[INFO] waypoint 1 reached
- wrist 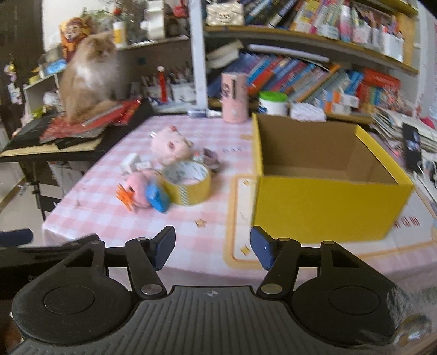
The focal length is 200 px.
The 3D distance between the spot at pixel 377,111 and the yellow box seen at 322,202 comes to twenty-six inches.
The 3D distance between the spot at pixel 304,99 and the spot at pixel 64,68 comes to forty-five inches.
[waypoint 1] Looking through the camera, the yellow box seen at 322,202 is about eight inches away.
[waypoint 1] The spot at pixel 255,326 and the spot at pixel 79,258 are three inches apart.
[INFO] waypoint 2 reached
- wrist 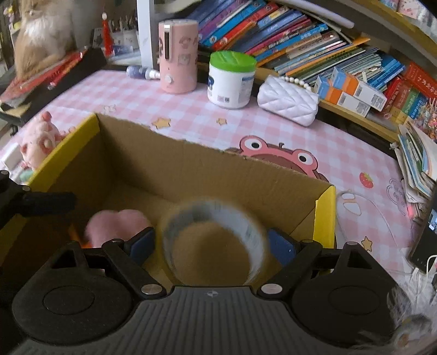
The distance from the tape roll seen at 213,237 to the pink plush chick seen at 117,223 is four inches.
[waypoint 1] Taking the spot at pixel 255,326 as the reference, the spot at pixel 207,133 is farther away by twenty-one inches.
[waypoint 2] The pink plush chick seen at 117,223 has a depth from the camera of seven inches.
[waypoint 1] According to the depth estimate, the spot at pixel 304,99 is twenty-seven inches from the camera.
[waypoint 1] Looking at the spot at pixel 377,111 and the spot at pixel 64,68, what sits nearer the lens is the spot at pixel 377,111.
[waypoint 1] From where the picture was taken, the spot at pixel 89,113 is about twenty-four inches away.
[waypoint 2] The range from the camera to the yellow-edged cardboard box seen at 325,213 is five inches.
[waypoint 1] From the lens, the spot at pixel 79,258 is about three inches away.
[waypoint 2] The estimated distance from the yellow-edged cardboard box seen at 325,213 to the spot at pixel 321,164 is nine inches.
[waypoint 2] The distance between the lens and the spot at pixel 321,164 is thirteen inches.
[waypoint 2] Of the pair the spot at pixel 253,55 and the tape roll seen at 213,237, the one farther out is the spot at pixel 253,55.
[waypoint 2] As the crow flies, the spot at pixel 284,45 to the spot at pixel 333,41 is five inches.
